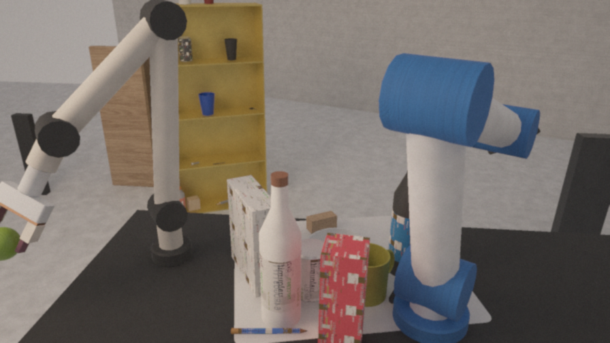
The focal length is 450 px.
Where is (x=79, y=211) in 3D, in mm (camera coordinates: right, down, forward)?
(-1308, 235, 2635)

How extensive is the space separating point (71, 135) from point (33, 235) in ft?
0.66

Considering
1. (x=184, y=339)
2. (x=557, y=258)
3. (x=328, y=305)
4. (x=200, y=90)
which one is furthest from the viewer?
(x=200, y=90)

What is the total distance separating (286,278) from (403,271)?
21.2 centimetres

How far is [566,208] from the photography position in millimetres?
2051

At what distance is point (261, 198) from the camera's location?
35.66 inches

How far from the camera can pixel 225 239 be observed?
1140 millimetres

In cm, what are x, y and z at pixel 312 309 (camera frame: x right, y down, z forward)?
(1.4, 27.5, 90.3)

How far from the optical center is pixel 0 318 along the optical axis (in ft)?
5.99

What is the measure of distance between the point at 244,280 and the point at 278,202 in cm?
29.6

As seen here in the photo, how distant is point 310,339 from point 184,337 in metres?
0.23

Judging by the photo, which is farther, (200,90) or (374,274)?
(200,90)

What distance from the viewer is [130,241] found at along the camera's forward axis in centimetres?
112.6

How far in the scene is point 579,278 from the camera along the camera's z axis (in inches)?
39.71

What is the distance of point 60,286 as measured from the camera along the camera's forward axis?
79.09 inches

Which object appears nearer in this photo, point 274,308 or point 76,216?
point 274,308

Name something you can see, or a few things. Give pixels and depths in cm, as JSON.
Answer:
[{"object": "pencil", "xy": [267, 331], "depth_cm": 83.7}, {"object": "box", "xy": [342, 288], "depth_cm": 74.1}, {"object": "bottle", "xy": [280, 259], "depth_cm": 79.0}]

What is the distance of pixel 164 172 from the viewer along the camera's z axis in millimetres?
959
